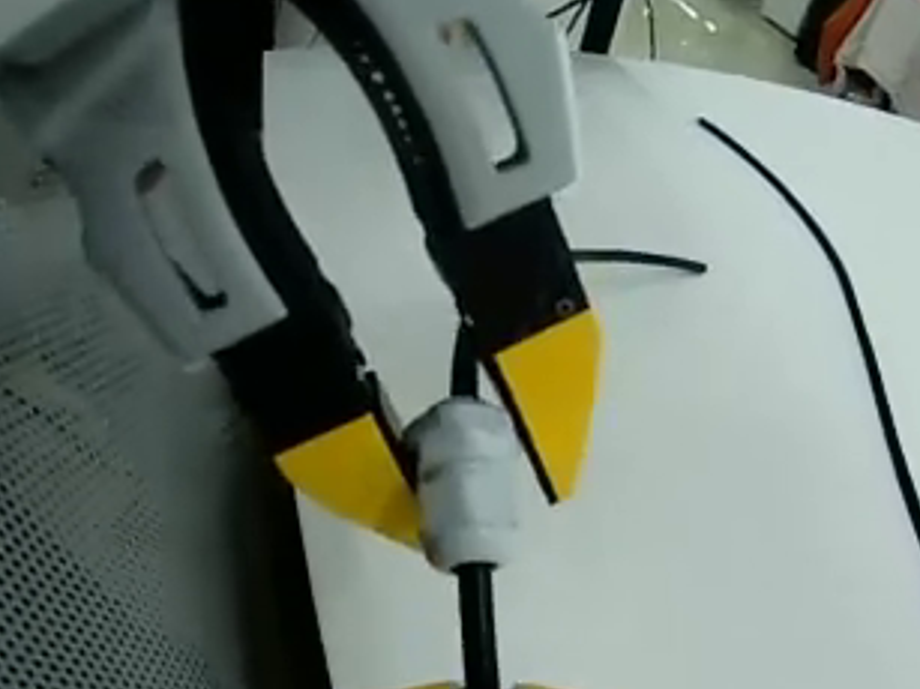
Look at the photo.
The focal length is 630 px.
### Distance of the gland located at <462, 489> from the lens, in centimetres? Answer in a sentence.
The gland located at <462, 489> sits 11.4 centimetres from the camera.

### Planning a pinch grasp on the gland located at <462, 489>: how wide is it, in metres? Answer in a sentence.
The width across the gland located at <462, 489> works out to 0.019 metres.

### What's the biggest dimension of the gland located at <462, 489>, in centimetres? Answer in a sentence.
A ruler laid along the gland located at <462, 489> would read about 3.2 centimetres.

